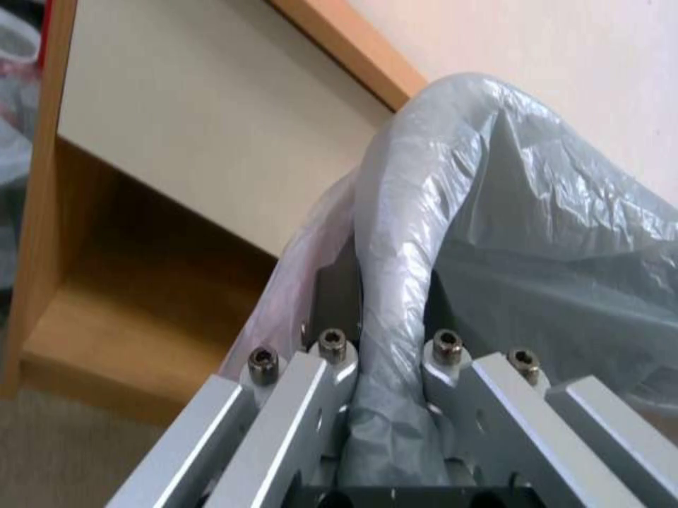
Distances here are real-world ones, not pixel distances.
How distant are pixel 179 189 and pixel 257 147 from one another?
0.238 ft

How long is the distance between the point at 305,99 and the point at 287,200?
2.77 inches

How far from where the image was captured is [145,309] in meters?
0.460

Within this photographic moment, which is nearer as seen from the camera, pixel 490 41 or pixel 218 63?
pixel 218 63

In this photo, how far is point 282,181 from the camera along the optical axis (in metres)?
0.295

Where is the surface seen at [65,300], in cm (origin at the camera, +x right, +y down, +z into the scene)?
(-32.4, 4.3, 40.2)

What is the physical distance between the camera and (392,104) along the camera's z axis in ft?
0.859

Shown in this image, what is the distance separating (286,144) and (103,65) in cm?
13.2

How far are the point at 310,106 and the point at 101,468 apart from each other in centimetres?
38.6

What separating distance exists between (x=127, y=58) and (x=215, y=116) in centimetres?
6.3

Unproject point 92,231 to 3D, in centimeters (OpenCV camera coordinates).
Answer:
(-33.8, -2.1, 46.9)

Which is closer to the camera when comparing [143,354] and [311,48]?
[311,48]

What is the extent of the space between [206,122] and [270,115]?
0.159 feet

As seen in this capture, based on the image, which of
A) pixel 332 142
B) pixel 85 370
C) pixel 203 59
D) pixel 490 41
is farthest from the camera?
pixel 490 41

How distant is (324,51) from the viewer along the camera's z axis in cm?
24.7

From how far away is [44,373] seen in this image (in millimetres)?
378

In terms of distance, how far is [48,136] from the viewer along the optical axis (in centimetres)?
25.5

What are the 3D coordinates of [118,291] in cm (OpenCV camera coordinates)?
(-29.1, 3.9, 45.1)

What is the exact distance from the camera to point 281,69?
0.252 meters

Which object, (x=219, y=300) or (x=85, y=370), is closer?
(x=85, y=370)

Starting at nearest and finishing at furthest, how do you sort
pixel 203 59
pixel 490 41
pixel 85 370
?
pixel 203 59 → pixel 85 370 → pixel 490 41

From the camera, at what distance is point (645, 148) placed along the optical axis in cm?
77.3

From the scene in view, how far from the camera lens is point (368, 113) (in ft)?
0.897
